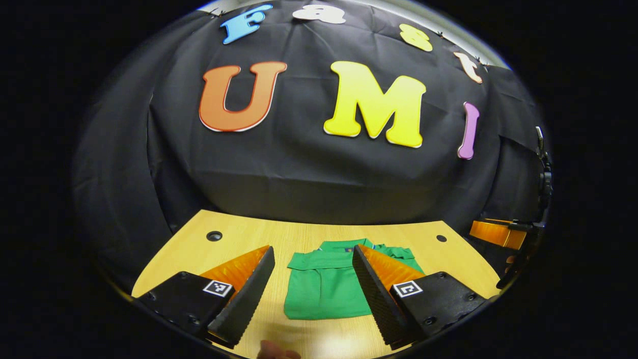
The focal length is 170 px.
1. i need the depth for the wooden worktop at (236, 239)
Report lengths in cm. Digits only.
38.3
2. Can you tell if the point at (395, 142) is closer to the camera than the green shirt at (325, 288)?
no
3. Roughly how far is the green shirt at (325, 288) from the point at (449, 234) in the actual scene (cm)? Digits only.
52.9
4. Check whether the distance from the camera to the point at (362, 67) is below 20 cm.
no
5. does the point at (417, 178) exceed 71 cm in distance from the camera
no
